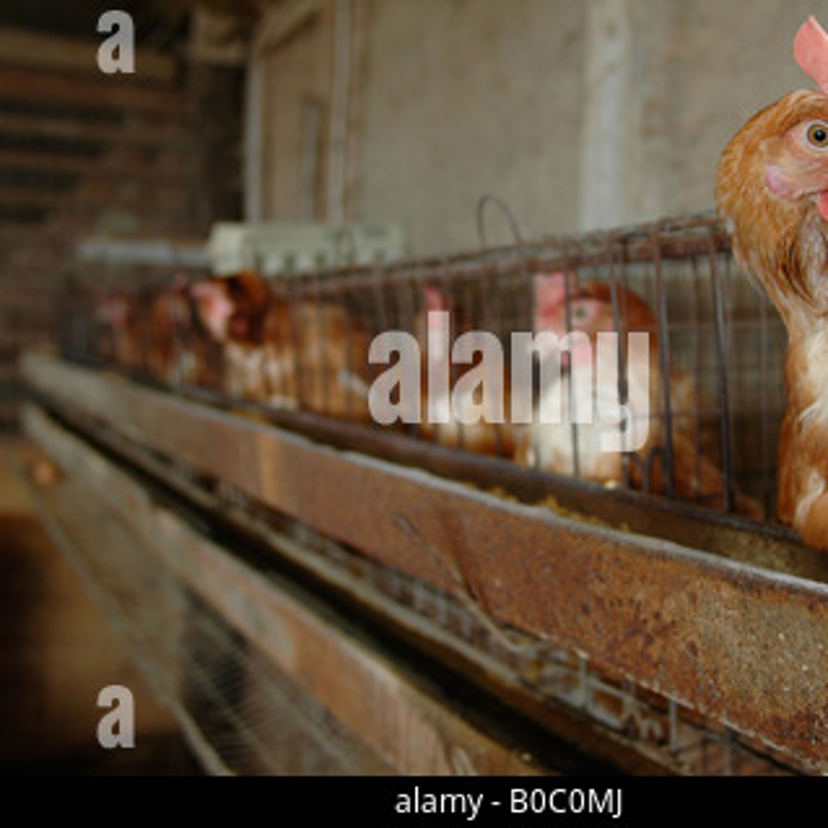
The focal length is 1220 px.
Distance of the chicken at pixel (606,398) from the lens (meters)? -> 0.995 meters.
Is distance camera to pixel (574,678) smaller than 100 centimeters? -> Yes.
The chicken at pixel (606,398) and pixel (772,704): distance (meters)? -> 0.546 meters.
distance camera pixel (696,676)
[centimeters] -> 50.0 centimeters.
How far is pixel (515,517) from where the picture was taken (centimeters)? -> 62.9 centimeters.
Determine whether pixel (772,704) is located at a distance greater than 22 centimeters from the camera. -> Yes.
